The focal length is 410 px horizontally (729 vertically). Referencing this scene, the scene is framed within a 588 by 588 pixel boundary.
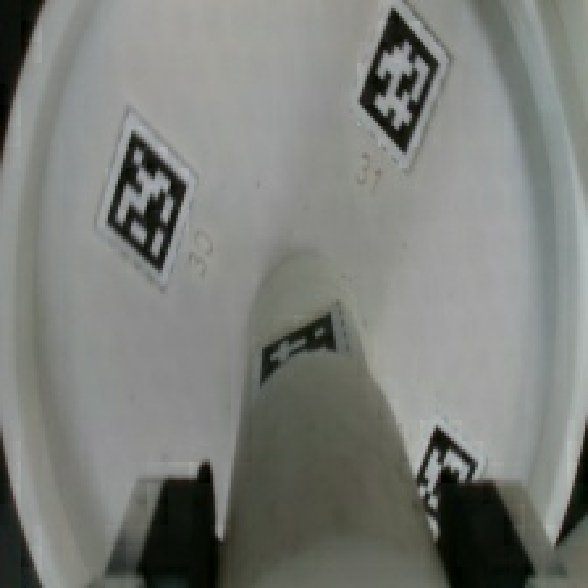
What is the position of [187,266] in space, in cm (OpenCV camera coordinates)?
(-3.8, -0.4, 14.4)

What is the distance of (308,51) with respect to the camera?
13.7 centimetres

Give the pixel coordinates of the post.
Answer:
(329, 395)

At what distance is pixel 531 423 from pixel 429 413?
4.0 cm

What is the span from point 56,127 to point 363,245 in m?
0.103

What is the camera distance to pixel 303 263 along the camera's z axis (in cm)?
14.3

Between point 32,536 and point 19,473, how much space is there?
1.3 cm

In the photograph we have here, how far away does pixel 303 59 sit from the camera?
0.449 feet

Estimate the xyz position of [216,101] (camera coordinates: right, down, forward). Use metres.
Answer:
(-0.027, -0.035, 0.137)

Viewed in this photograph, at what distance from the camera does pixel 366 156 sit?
5.63 inches

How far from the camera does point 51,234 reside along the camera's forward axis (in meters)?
0.138

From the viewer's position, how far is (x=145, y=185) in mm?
139

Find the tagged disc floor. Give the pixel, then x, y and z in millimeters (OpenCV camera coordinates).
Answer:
[263, 132], at (-12, -30, 139)

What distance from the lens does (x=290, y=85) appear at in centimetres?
13.8

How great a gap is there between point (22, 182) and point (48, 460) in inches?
2.20

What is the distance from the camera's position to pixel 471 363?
0.156 metres
